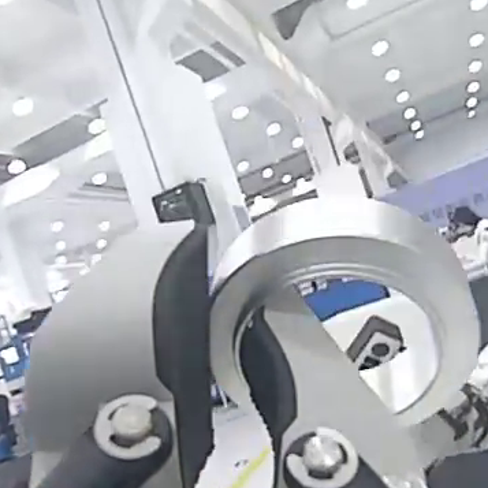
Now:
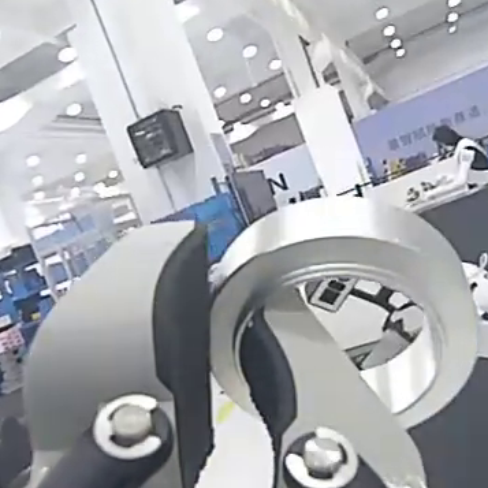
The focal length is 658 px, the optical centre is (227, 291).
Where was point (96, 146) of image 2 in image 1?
[120, 215]
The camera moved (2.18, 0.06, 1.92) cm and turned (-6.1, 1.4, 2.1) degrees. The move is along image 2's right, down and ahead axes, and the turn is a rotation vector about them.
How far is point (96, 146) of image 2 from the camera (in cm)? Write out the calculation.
Same point in image 1: (120, 215)
Lens distortion: small
With the camera's turn undone = (120, 215) rotated by (6.1, -1.4, -2.1) degrees = (97, 147)
Parallax in x = 97 - 96 = 1 px, too small to triangulate
Depth ~ 759.6 cm
